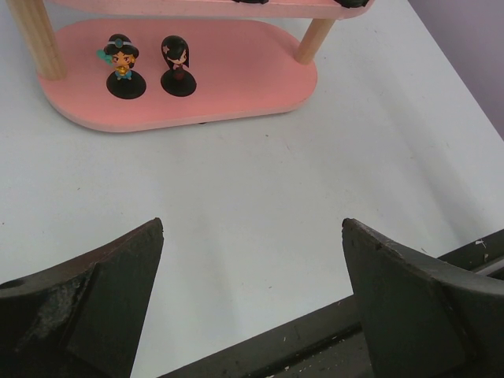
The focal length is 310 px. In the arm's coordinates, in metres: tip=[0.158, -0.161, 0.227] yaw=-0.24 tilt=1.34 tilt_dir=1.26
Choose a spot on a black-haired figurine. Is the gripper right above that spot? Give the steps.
Black-haired figurine: at (177, 80)
Going straight down, the gripper lands at: (195, 291)
Error right in the image: about -0.050 m
Error up in the image: about 0.263 m
Image right, in the arm's axes = (cos(yaw), sin(yaw)) = (cos(-0.24), sin(-0.24)) = (0.971, -0.238)
Image up, in the arm's axes = (-sin(yaw), cos(yaw)) = (0.238, 0.971)
Move = error right * image right + error up * image up = -0.050 * (0.971, -0.238) + 0.263 * (0.238, 0.971) = (0.014, 0.267) m
Target = tip + move = (0.158, -0.161) + (0.014, 0.267) = (0.172, 0.106) m
Distance to move = sqrt(0.014^2 + 0.267^2) = 0.267 m
Lined up (within 0.02 m)? 0.267 >= 0.02, so no
